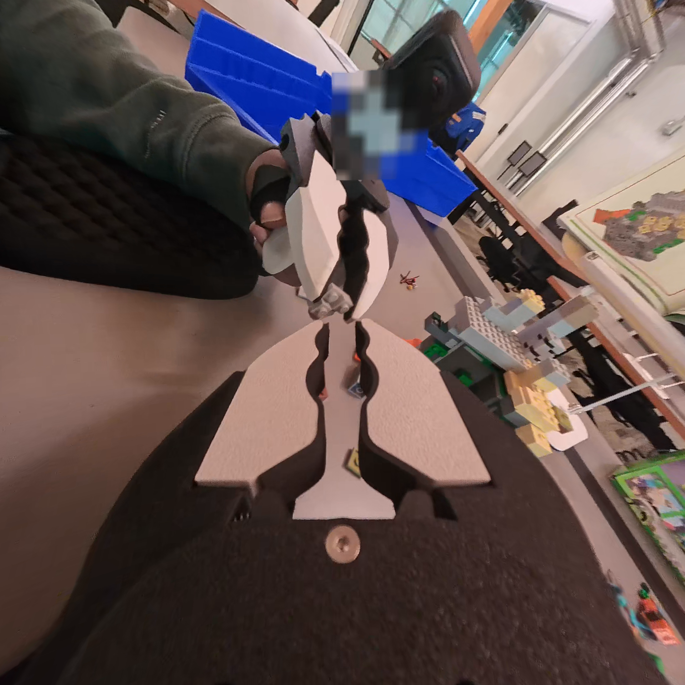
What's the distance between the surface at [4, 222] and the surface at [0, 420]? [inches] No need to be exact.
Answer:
Close to 4 inches.
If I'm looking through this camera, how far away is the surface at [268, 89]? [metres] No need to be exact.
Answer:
Maybe 0.45 metres.
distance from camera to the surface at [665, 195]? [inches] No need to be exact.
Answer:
I'd estimate 15 inches.
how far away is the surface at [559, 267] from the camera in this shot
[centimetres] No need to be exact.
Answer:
The depth is 168 centimetres.
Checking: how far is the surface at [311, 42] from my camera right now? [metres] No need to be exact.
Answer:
The surface at [311, 42] sits about 1.00 metres away.
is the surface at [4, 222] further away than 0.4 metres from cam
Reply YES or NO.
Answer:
NO
